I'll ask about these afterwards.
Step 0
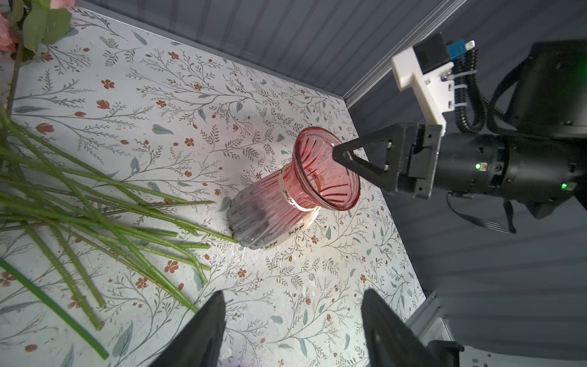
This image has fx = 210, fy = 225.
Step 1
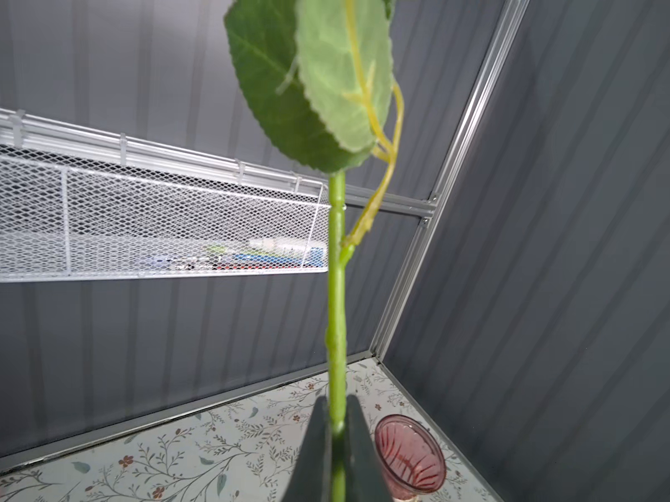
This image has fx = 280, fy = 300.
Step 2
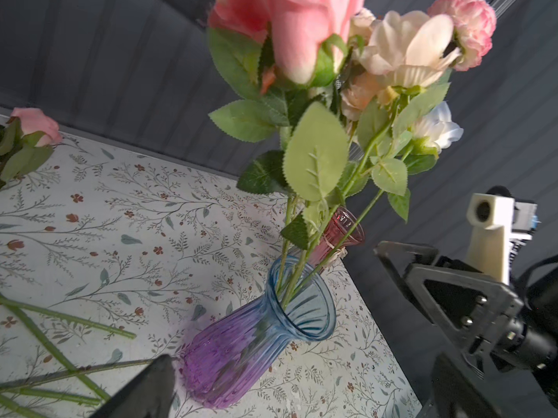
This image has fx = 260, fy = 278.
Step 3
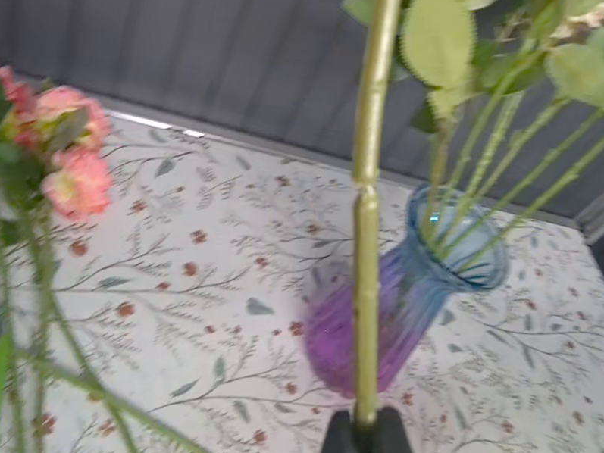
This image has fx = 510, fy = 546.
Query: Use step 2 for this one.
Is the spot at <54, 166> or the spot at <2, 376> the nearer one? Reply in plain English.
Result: That would be the spot at <2, 376>.
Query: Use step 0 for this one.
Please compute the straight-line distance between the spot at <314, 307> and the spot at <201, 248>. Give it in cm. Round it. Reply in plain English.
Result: Just about 24 cm.
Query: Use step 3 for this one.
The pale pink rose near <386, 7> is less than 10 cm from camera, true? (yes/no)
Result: Yes
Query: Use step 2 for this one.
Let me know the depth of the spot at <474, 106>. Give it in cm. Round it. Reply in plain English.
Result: Approximately 72 cm.
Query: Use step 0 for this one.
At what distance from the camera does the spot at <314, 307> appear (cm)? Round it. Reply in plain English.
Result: 40 cm from the camera.
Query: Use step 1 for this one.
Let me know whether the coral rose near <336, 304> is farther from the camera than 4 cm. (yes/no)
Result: Yes
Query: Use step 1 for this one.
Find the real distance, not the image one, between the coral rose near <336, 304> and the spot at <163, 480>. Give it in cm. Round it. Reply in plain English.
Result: About 57 cm.
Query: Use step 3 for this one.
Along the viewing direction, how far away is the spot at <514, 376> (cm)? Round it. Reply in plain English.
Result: Depth: 66 cm.
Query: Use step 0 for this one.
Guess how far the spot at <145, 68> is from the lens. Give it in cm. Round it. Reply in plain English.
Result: 38 cm from the camera.
